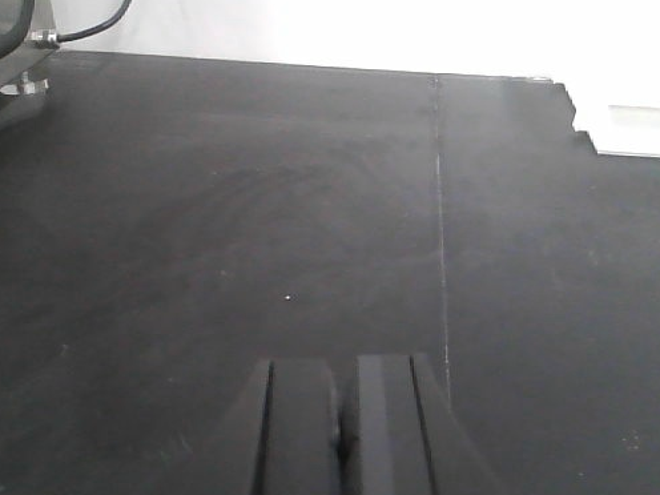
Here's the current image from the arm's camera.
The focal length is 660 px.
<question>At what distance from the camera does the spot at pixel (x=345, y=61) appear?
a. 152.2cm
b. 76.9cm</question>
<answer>b</answer>
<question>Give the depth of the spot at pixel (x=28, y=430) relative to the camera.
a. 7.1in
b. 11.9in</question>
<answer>b</answer>
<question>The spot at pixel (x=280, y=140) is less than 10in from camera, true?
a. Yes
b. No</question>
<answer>b</answer>
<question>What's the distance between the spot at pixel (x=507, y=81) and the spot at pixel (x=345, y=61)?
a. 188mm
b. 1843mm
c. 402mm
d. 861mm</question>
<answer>a</answer>
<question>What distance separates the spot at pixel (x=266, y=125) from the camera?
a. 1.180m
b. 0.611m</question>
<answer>b</answer>
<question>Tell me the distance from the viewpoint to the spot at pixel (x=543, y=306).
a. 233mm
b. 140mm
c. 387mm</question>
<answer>c</answer>
